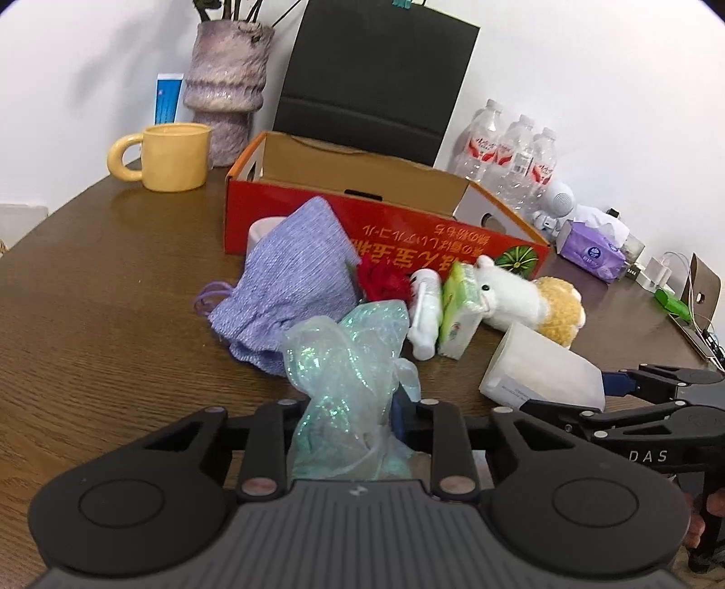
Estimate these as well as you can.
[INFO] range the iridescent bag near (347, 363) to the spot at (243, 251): 19.3 centimeters
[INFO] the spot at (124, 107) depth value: 46.3 centimeters
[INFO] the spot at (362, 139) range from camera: 46.4 centimeters
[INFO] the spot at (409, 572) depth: 3.8 centimeters
